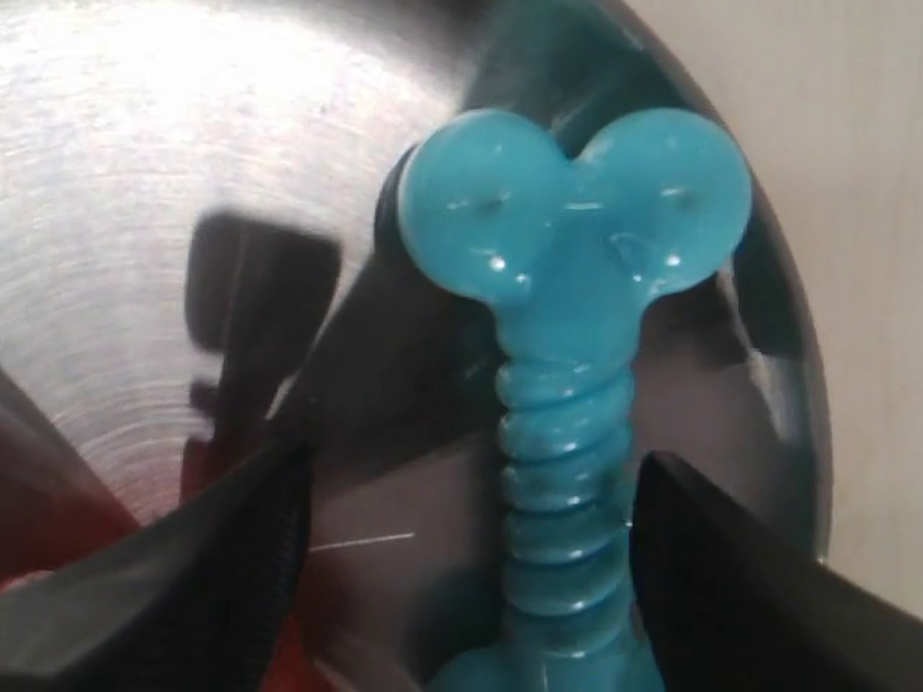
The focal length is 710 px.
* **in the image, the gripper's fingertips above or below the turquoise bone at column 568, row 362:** below
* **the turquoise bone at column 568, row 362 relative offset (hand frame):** 1.7 centimeters to the right; 2.3 centimeters up; 1.1 centimeters forward
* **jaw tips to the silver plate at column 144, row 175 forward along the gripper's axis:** 2.5 centimeters
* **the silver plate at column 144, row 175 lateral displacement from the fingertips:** 5.6 centimeters to the left
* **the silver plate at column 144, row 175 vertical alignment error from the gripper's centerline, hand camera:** 5.3 centimeters up
